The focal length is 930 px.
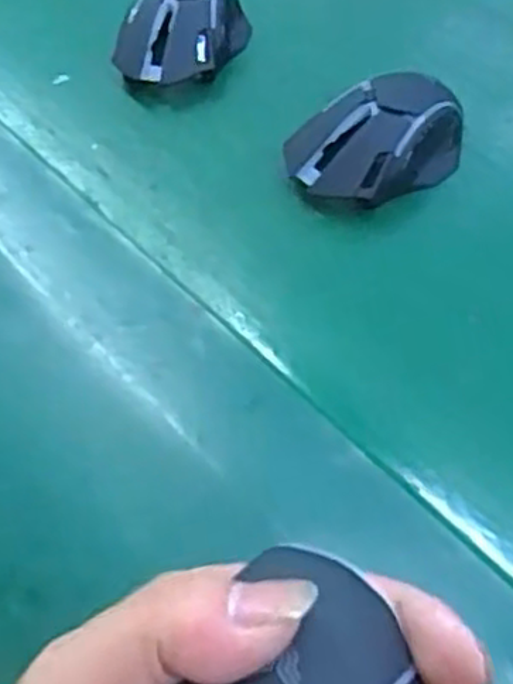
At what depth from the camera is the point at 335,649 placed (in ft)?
0.730

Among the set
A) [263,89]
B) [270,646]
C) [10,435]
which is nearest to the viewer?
[270,646]

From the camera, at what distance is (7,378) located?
1.450ft

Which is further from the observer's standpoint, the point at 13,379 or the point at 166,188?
the point at 166,188

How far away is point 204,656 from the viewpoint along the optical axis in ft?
0.697

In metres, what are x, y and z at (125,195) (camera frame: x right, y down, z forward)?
(-0.070, -0.080, 0.501)

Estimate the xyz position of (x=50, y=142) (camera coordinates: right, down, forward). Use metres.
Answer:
(-0.117, -0.115, 0.528)

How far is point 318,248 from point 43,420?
0.158m

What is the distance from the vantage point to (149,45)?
53.9cm

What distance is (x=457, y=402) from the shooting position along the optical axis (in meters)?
0.459

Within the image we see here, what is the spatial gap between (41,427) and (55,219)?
11.9 centimetres

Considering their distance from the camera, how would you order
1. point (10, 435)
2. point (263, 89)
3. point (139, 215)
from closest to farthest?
point (10, 435), point (139, 215), point (263, 89)

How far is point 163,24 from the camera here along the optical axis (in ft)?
1.778

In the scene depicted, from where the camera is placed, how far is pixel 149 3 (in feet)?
1.819

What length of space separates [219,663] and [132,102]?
0.403m

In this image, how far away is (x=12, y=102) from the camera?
55.3cm

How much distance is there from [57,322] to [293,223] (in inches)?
5.09

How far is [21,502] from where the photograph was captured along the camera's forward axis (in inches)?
16.16

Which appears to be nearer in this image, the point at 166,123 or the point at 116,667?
the point at 116,667

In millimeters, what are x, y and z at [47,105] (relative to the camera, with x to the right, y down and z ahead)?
(-125, -142, 552)

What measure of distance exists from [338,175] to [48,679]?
31.8cm

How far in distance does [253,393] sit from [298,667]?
210 millimetres

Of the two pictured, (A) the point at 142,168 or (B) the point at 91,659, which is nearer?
(B) the point at 91,659
